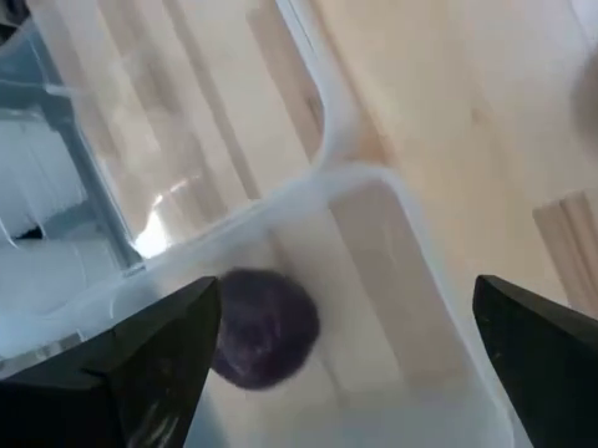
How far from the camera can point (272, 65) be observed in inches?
8.61

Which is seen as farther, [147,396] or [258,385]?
[258,385]

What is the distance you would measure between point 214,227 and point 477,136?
156 millimetres

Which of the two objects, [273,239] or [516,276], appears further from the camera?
[273,239]

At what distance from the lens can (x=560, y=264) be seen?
0.596ft

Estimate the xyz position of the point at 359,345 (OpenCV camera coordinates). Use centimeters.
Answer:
(3.4, 6.9, 22.8)

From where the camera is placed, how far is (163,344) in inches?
2.95

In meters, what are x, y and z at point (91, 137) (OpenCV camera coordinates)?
(-0.141, -0.059, 0.278)

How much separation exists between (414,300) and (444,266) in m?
0.02

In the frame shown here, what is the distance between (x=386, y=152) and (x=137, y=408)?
16.8 cm

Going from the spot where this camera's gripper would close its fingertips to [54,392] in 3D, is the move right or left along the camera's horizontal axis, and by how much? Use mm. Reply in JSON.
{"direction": "left", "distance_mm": 43}

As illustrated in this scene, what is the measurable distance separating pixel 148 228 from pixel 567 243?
0.790 ft

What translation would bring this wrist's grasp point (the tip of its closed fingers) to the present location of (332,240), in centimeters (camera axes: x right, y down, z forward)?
(0.5, -1.0, 11.5)

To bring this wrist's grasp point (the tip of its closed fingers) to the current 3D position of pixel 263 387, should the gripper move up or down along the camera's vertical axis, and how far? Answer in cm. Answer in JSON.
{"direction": "down", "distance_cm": 6.3}

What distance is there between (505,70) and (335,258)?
12.2 cm

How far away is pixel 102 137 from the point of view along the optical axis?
0.900 feet

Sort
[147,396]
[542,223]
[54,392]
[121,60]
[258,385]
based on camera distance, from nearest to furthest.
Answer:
[54,392], [147,396], [542,223], [258,385], [121,60]

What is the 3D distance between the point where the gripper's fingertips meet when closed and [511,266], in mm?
120

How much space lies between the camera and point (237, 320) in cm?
19.4

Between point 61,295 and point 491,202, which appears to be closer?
point 491,202

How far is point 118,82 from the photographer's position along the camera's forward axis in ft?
0.85

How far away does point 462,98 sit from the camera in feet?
0.61

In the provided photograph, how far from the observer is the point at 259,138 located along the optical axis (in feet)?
0.75

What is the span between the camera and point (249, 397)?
0.27 meters

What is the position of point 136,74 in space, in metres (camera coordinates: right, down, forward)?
(-0.101, -0.093, 0.254)

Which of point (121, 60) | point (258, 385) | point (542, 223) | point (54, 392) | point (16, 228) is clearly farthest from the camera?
point (121, 60)

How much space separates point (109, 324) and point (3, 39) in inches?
7.34
